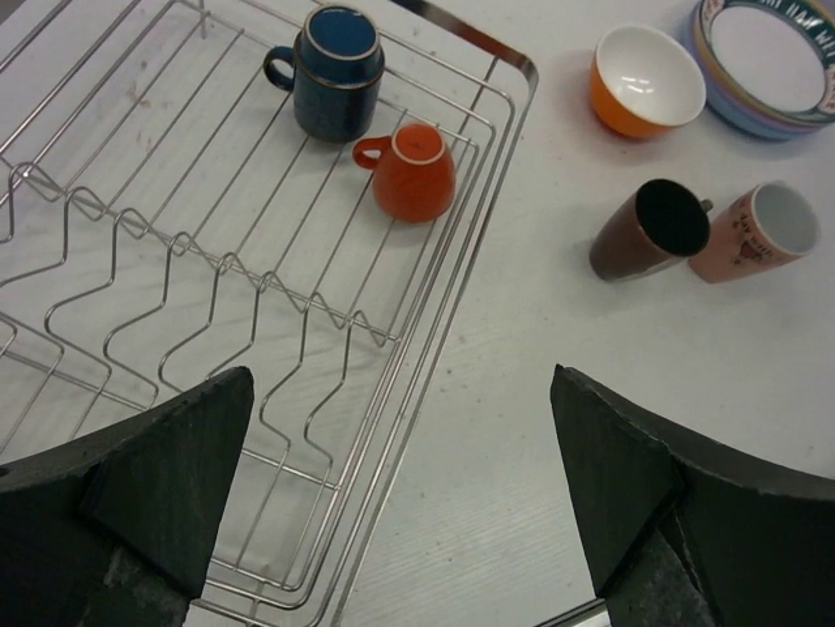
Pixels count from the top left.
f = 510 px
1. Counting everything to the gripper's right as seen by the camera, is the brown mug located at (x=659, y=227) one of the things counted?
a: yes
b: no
a
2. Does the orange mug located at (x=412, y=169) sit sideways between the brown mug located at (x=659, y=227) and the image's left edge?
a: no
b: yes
b
